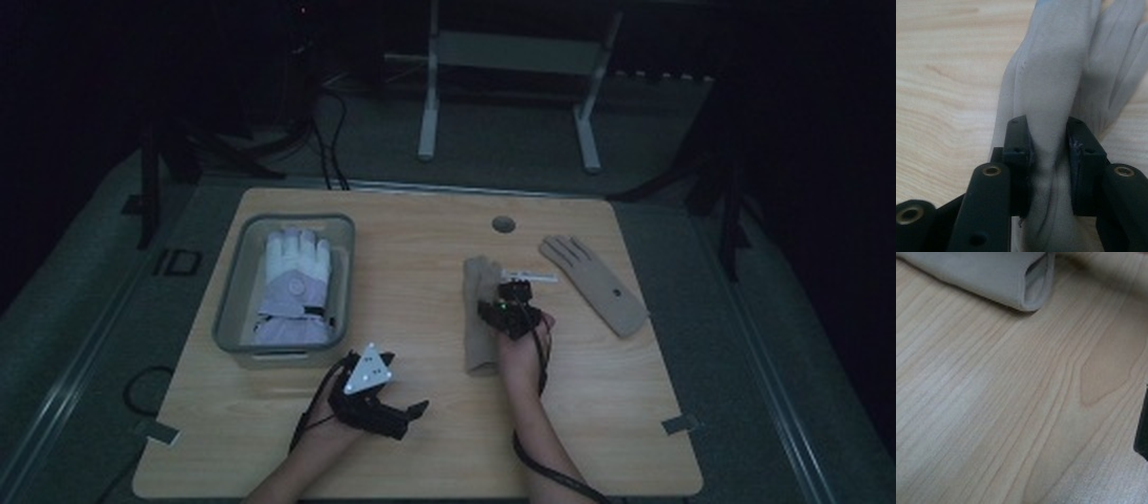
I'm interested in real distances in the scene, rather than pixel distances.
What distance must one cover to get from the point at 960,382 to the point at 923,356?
0.03m

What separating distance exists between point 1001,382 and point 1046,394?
0.074 feet

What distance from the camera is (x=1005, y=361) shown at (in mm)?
169

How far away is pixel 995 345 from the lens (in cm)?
17.5

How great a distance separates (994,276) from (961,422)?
0.313 ft

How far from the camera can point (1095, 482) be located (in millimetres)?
135

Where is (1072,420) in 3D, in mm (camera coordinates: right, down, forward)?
(22, 19, 153)

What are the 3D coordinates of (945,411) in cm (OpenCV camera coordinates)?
(-3.4, 1.5, 14.0)

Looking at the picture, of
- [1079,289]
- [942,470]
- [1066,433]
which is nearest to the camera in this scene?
[942,470]

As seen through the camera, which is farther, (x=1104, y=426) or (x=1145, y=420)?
(x=1104, y=426)

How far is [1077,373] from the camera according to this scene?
0.569 ft

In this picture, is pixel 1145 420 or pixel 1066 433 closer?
pixel 1145 420

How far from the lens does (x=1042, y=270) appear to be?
0.694 ft

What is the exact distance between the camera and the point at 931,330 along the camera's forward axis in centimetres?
17.3

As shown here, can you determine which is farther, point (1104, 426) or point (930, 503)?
point (1104, 426)

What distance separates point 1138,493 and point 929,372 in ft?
0.34

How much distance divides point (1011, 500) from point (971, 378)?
0.202 feet

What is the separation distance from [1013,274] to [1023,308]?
0.067 ft

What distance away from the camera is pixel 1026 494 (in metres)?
0.12

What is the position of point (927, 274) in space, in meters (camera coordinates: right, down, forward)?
(-0.063, -0.070, 0.208)

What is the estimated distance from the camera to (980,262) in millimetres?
194

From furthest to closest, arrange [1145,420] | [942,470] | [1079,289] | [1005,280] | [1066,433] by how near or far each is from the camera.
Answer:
[1079,289] > [1005,280] > [1066,433] > [942,470] > [1145,420]

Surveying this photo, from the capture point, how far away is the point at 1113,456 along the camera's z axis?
145 mm
